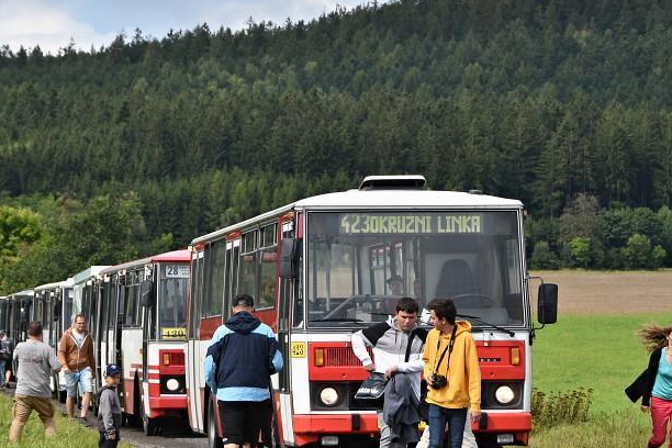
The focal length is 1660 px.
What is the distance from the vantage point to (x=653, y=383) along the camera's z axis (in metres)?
18.9

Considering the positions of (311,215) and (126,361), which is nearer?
(311,215)

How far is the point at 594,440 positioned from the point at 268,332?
30.5 ft

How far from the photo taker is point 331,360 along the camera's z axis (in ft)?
58.3

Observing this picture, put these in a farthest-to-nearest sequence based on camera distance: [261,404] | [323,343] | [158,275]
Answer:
1. [158,275]
2. [323,343]
3. [261,404]

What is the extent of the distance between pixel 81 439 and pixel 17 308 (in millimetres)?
36535

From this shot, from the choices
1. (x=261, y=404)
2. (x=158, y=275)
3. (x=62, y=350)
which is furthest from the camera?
(x=158, y=275)

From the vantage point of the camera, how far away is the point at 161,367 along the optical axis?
2806 centimetres

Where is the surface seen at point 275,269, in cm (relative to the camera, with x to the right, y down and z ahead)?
(-69, 52, 1878)

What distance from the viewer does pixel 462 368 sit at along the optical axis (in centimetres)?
1419

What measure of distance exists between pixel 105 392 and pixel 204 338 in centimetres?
672

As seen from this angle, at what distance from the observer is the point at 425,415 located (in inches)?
630

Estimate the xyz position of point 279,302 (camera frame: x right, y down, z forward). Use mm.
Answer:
(-627, 871, 18390)

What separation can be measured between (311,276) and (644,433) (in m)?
7.41

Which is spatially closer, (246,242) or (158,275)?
(246,242)

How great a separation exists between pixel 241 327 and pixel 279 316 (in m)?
4.16

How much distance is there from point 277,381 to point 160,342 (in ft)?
31.0

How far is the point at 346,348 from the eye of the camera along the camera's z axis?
1775 centimetres

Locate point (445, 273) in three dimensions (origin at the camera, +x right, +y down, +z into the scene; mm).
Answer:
(1190, 546, 18177)

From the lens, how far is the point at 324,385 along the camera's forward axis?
17.7 m

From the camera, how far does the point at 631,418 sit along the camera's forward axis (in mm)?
27831

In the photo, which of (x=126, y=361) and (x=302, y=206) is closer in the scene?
(x=302, y=206)

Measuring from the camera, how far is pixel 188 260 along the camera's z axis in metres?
28.1
